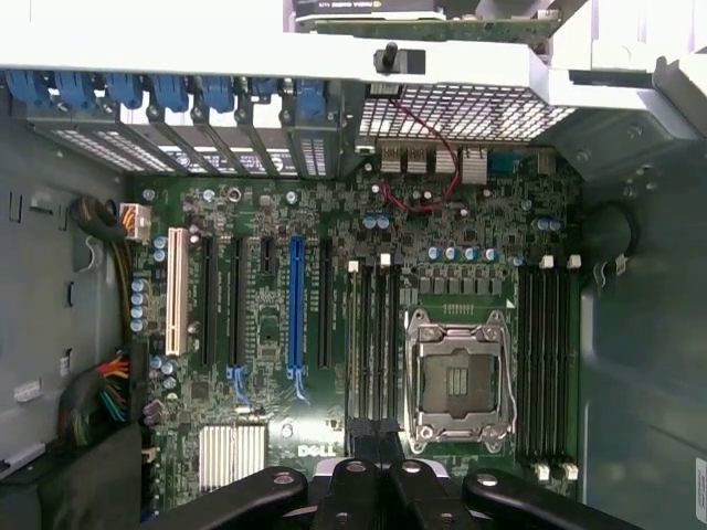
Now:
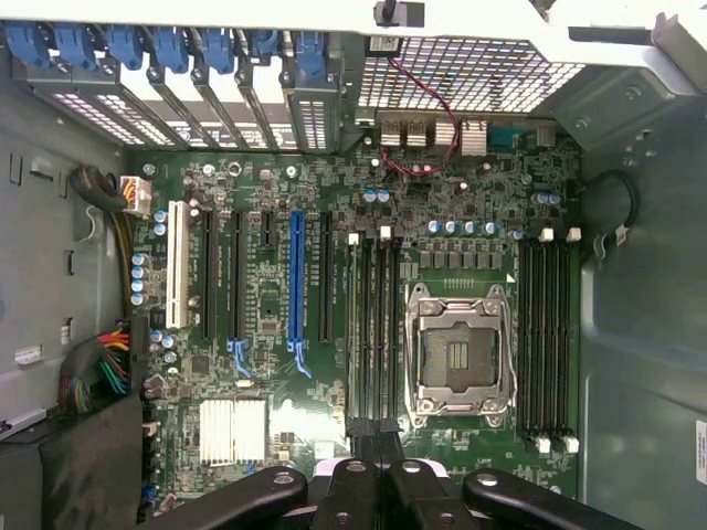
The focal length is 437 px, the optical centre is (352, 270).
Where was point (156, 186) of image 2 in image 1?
[156, 211]
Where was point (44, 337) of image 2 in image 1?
[44, 371]
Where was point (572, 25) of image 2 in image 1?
[573, 69]
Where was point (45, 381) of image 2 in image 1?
[44, 415]
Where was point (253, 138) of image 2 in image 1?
[253, 163]
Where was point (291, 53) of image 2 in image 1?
[290, 91]
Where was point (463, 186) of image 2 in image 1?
[463, 212]
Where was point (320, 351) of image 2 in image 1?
[320, 377]
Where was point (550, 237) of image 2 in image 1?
[550, 265]
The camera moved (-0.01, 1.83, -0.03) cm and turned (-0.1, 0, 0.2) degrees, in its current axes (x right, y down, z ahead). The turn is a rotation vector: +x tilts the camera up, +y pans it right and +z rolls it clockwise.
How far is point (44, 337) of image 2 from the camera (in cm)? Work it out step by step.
In image 1: (44, 371)
Lens distortion: small
With the camera's turn undone = (44, 371) rotated by (0.1, 0, -0.2) degrees = (44, 371)
Parallax in y = 371 - 337 = 34 px
Pixels from centre = 371 - 270 = 101 px
Depth = (focal length * move down - pixels from centre * move ahead) / parallax = (437 * 1.83 - 101 * (-0.03)) / 34 = (799.71 - (-3.03)) / 34 = 802.74 / 34 = 23.6 cm
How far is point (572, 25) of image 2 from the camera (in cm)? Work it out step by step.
In image 1: (573, 69)
Lens distortion: small
With the camera's turn undone = (573, 69) rotated by (0.1, 0, -0.2) degrees = (572, 67)
Parallax in y = 67 - 25 = 42 px
Pixels from centre = 67 - 270 = -203 px
Depth = (focal length * move down - pixels from centre * move ahead) / parallax = (437 * 1.83 - (-203) * (-0.03)) / 42 = (799.71 - 6.09) / 42 = 793.62 / 42 = 18.9 cm
